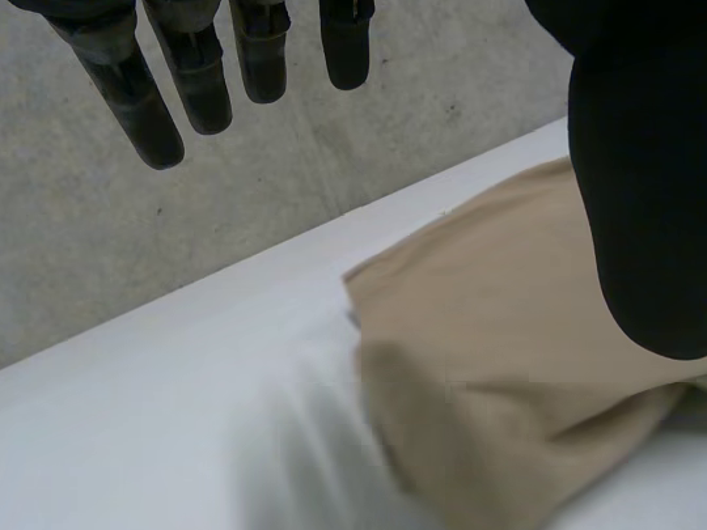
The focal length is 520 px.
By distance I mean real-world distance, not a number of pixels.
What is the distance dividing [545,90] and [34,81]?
675 mm

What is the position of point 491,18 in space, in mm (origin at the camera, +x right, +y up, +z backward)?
(193, 344, -723)

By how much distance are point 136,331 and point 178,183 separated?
190 mm

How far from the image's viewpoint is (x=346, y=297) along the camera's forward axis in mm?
519

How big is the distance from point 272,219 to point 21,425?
36.4cm

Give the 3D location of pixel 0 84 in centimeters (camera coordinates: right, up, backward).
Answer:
(-38.5, 19.7, -56.9)

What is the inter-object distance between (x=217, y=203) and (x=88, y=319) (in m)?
0.220

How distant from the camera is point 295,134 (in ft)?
2.225

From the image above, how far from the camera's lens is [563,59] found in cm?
77.4

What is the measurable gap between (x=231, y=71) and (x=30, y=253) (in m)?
0.324

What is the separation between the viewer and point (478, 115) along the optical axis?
0.751 meters

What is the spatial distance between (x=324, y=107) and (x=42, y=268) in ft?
1.317

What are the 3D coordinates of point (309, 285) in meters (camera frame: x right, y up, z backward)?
(-0.048, -0.023, -0.563)

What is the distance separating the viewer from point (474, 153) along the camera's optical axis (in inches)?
29.99

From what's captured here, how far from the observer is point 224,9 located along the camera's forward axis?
621 millimetres

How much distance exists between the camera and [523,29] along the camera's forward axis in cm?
74.1

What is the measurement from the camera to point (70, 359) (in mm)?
576

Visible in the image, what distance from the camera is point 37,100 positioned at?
0.582m
